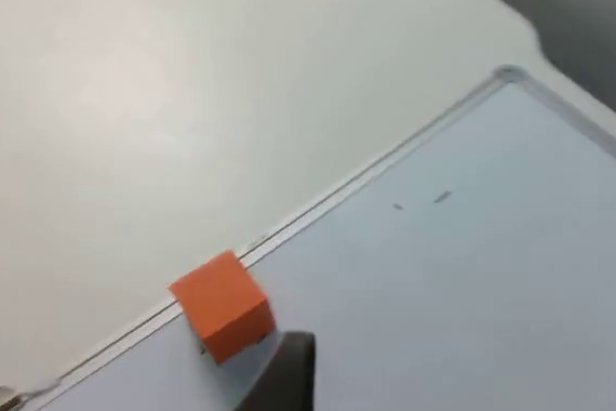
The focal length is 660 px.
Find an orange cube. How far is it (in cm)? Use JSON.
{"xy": [226, 308], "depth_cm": 44.0}
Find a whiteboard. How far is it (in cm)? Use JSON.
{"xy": [505, 308], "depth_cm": 49.5}
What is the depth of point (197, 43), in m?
0.650
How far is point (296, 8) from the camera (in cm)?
67.7
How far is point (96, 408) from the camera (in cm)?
45.8
